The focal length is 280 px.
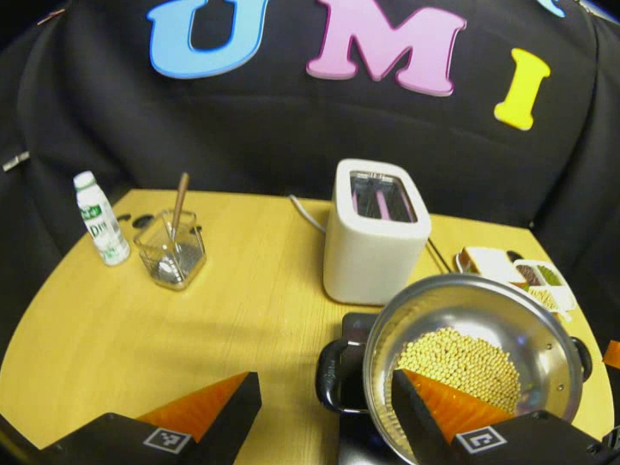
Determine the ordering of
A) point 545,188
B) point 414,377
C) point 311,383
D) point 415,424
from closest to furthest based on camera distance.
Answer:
point 415,424, point 414,377, point 311,383, point 545,188

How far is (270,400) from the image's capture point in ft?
0.891

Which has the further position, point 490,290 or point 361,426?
point 490,290

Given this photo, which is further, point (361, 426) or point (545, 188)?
point (545, 188)

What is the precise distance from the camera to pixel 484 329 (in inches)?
10.59

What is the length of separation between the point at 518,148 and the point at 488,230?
33.6 centimetres

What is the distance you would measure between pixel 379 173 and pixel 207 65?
507 millimetres

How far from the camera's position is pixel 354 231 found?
0.317 m

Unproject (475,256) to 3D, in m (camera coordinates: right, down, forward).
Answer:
(0.300, 0.046, 0.440)

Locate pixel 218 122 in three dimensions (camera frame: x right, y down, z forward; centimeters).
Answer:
(-23.4, -31.6, 62.3)

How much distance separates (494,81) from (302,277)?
2.407 ft

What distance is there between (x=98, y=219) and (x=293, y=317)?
15.07 inches

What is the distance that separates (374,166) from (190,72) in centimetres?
51.9

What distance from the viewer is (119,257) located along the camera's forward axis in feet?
1.430

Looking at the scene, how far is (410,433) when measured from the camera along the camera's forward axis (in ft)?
0.288

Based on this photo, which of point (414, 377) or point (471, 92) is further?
point (471, 92)

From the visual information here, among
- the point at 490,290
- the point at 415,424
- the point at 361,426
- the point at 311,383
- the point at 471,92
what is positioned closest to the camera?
the point at 415,424

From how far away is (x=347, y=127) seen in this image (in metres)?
0.638

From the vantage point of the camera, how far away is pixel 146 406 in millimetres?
231

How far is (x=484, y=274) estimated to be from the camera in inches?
15.42

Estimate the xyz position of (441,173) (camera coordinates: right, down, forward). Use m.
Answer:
(0.365, -0.196, 0.708)

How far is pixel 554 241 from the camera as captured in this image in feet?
2.470

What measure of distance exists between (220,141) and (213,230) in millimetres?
283
